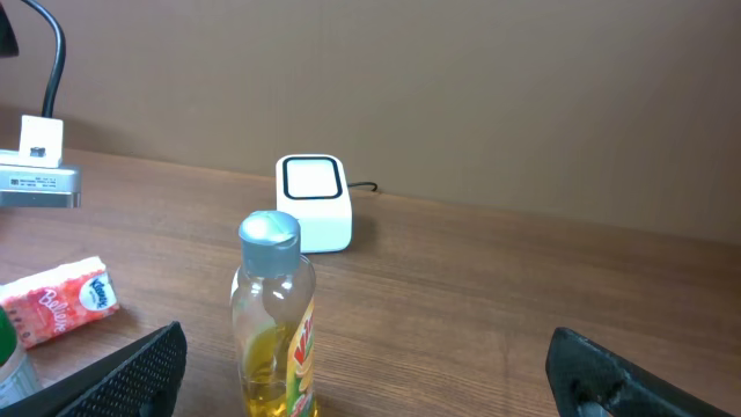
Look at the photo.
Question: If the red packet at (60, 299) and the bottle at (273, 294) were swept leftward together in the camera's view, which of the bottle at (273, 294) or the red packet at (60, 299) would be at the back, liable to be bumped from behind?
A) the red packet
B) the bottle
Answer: B

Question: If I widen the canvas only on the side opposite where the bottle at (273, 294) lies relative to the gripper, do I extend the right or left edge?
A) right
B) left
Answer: A

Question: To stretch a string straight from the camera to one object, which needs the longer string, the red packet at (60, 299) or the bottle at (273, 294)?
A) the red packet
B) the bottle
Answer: A

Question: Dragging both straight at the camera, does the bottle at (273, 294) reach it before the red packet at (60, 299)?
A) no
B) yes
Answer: B

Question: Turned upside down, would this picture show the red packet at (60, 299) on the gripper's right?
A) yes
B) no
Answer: A

